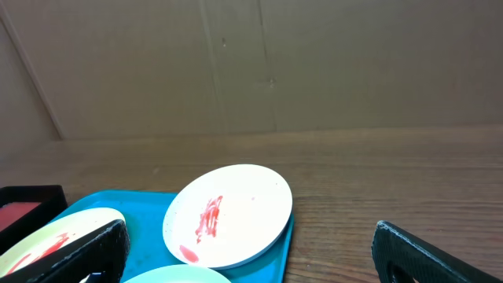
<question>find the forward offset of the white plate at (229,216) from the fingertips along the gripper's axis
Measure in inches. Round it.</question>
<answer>9 in</answer>
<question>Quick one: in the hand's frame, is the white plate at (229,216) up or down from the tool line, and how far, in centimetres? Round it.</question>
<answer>Down: 18 cm</answer>
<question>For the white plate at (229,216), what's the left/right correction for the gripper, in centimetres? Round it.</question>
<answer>Left: 3 cm</answer>
